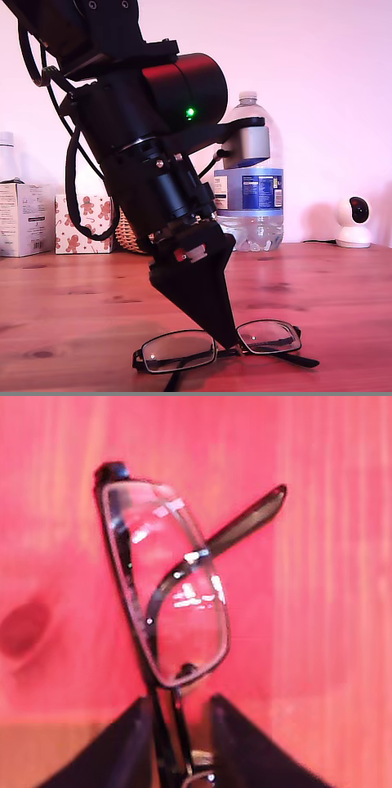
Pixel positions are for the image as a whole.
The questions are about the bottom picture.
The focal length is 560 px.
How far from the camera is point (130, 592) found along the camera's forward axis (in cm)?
14.7

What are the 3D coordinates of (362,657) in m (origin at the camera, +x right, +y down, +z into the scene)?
(0.043, 0.017, 0.151)

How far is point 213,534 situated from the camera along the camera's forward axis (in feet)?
0.494

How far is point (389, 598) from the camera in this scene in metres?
0.153

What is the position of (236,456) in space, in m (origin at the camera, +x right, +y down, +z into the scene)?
(0.011, -0.036, 0.153)

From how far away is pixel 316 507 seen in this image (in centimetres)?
15.3

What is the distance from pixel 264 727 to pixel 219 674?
1.8cm

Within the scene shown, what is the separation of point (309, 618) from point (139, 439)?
0.216 ft

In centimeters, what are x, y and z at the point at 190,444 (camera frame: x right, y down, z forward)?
(-0.2, -4.0, 15.2)

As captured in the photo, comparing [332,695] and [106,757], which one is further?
[332,695]

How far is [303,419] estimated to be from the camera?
155 mm

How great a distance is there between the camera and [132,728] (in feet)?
0.365

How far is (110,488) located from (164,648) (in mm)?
45

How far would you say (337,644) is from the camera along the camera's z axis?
0.494ft

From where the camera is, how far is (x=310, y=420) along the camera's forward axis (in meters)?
0.155

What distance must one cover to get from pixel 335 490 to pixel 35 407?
3.28 inches

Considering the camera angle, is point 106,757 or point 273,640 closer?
point 106,757

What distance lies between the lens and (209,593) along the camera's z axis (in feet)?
0.489

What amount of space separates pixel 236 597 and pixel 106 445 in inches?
2.11

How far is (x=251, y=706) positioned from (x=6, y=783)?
0.215 feet

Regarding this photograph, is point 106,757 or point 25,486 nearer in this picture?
point 106,757
